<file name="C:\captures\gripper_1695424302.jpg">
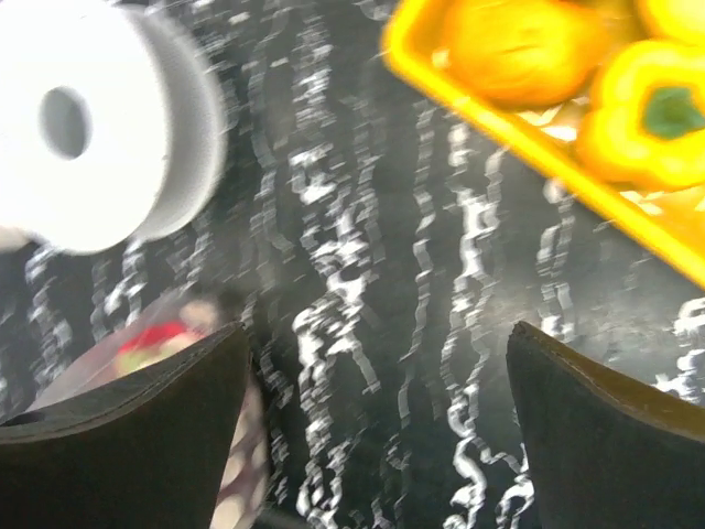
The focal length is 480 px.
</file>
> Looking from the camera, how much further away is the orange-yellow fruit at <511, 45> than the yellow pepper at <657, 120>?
3.5 centimeters.
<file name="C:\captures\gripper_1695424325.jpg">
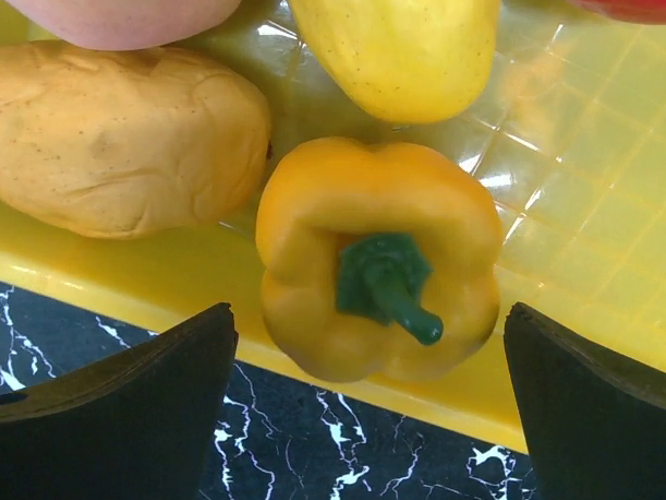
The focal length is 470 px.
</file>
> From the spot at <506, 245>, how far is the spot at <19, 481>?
18.4 centimeters.
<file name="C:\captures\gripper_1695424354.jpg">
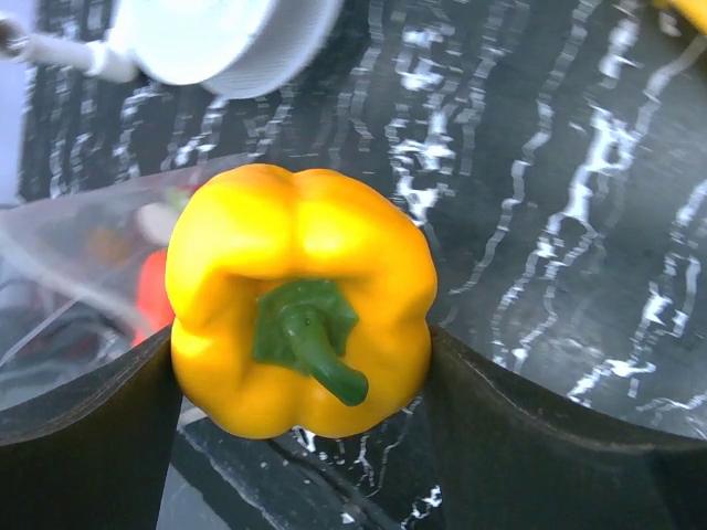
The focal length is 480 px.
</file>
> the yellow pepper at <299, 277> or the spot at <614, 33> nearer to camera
The yellow pepper at <299, 277>.
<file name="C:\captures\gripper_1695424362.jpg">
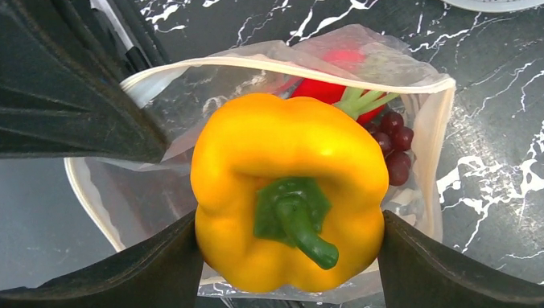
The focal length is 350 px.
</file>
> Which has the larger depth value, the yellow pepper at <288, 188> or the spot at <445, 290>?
The yellow pepper at <288, 188>.
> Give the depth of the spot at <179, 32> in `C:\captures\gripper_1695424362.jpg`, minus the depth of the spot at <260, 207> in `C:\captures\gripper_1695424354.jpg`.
31.3 centimeters.
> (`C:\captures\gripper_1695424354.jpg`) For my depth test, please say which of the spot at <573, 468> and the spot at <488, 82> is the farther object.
The spot at <488, 82>.
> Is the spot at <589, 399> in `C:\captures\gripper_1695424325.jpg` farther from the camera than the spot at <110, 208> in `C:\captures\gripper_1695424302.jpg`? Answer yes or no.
No.
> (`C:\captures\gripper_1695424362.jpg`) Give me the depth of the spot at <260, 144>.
10.6 centimeters.
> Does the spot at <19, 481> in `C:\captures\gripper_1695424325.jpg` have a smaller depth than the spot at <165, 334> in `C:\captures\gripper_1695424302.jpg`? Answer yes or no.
Yes.
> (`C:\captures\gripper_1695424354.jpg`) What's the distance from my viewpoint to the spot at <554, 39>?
29.4 centimeters.
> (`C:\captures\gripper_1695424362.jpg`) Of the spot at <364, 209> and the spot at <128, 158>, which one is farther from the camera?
The spot at <128, 158>.
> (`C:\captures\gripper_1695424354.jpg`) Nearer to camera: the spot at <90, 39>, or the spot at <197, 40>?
The spot at <197, 40>.
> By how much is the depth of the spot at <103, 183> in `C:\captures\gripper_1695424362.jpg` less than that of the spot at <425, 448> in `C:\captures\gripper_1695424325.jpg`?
9.2 centimeters.
